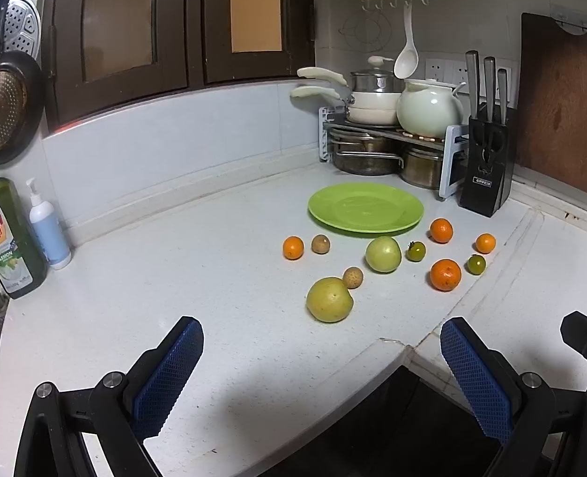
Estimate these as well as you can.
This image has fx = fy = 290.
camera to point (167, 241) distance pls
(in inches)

Looks like 19.7 inches.

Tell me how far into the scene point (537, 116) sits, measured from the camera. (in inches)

The camera is 16.9 inches from point (537, 116).

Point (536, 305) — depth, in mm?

Roughly 280 millimetres from the viewpoint.

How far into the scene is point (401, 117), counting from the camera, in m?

The camera is 0.571 metres from point (401, 117).

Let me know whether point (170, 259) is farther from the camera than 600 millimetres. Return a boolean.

false

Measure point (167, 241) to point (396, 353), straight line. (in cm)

Around 42.8 centimetres.

